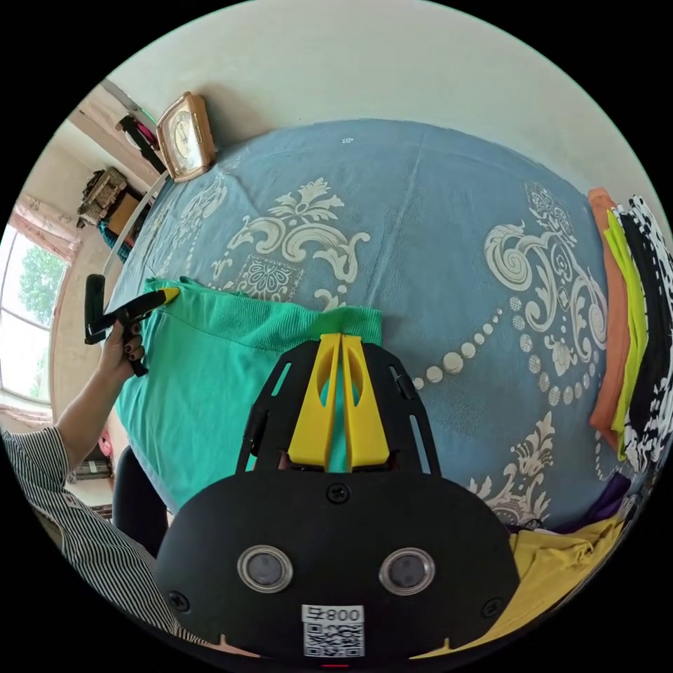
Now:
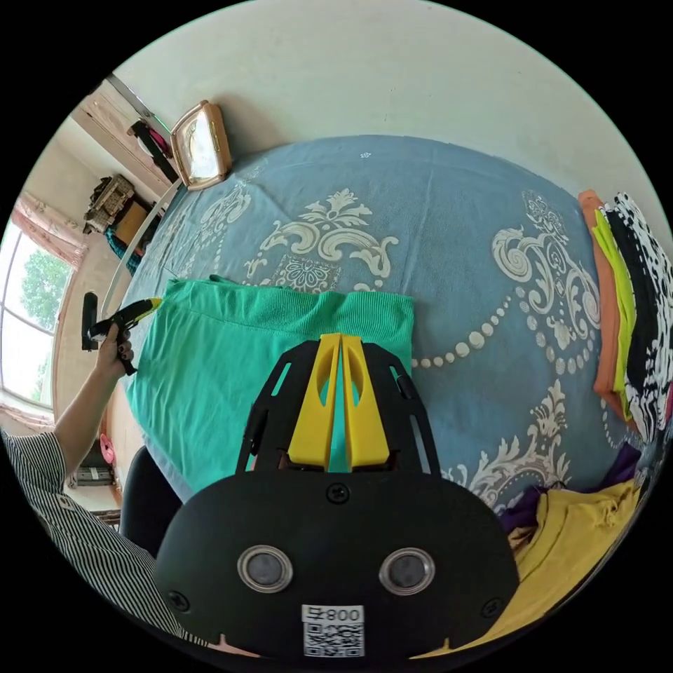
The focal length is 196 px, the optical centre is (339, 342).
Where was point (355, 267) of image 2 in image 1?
[319, 269]
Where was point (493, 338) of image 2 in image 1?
[474, 361]
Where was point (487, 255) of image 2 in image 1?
[478, 256]
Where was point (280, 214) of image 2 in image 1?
[250, 208]
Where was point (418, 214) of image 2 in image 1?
[397, 205]
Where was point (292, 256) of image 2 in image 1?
[256, 256]
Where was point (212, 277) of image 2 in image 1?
[181, 279]
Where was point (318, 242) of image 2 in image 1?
[283, 239]
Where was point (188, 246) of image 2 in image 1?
[168, 242]
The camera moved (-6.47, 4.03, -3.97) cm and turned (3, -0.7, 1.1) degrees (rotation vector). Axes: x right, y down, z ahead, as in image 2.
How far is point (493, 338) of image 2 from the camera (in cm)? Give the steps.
Match in image 1: (474, 361)
Lens distortion: too large to triangulate
Depth by eye ≈ 26.3 cm
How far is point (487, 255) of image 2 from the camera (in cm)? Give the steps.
Match in image 1: (478, 256)
Lens distortion: too large to triangulate
Depth by eye ≈ 29.4 cm
